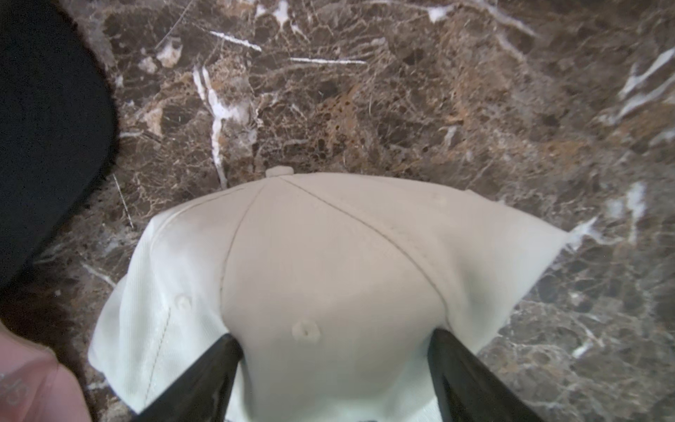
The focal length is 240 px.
**Question:** From where this photo was taken, how far away is the spot at pixel (169, 395) in centimetres? A rough figure will do.
**Answer:** I'd estimate 6cm.

**Question:** Tell me how far into the scene the spot at pixel (120, 267) sits, measured from the camera. (in centimetres) A rough figure will do.
**Answer:** Roughly 15cm from the viewpoint.

**Question:** How far from the camera would you say the spot at pixel (119, 21) is in centimetres? A rough figure will do.
**Answer:** It's about 13cm away.

